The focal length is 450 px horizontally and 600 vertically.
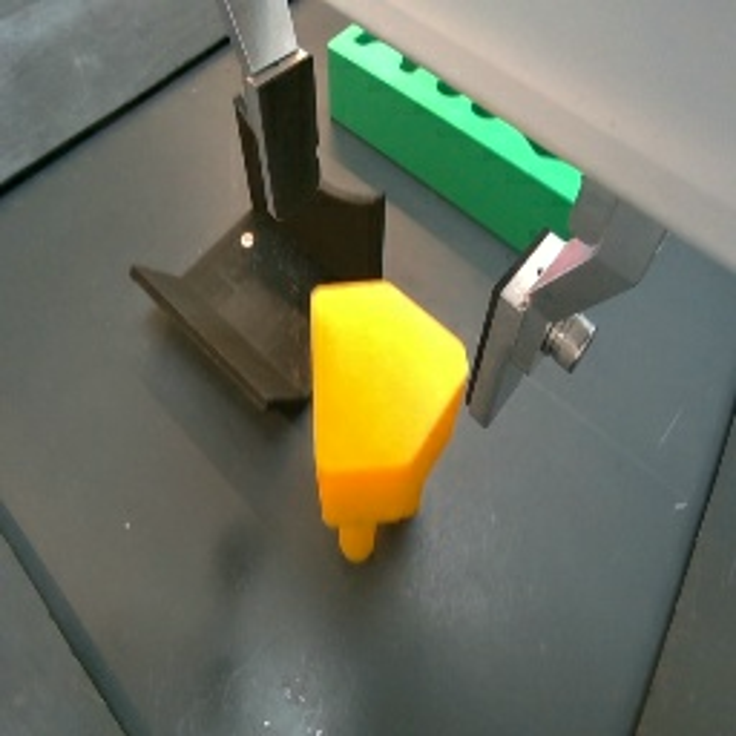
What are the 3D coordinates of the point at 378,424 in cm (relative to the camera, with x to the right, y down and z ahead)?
(0.6, 1.5, 15.9)

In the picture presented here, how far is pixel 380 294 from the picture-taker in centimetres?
18.4

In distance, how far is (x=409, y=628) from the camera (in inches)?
8.80

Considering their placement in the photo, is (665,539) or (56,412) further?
(56,412)

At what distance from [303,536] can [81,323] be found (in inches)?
7.60

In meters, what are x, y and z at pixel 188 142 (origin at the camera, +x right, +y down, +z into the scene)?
(-0.150, -0.148, 0.390)

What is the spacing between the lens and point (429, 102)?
332mm

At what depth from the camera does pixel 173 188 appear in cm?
36.4

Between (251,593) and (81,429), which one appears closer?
(251,593)

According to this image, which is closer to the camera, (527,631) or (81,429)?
(527,631)

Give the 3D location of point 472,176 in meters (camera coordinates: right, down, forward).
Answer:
(0.084, -0.106, 0.331)

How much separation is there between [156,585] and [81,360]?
0.13 metres

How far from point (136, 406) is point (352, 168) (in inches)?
8.65

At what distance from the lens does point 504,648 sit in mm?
220

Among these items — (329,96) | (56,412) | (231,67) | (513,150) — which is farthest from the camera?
(231,67)

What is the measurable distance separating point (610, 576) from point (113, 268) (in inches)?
13.91

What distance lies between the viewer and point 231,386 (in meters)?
0.28

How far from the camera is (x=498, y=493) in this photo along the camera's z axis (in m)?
0.26

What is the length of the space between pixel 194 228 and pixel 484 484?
0.25m

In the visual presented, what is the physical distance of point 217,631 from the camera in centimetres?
22.2

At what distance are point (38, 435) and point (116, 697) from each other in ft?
0.43

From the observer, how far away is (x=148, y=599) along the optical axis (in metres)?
0.23

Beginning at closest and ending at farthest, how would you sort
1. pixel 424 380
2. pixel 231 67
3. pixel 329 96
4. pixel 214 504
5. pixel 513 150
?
pixel 424 380, pixel 214 504, pixel 513 150, pixel 329 96, pixel 231 67
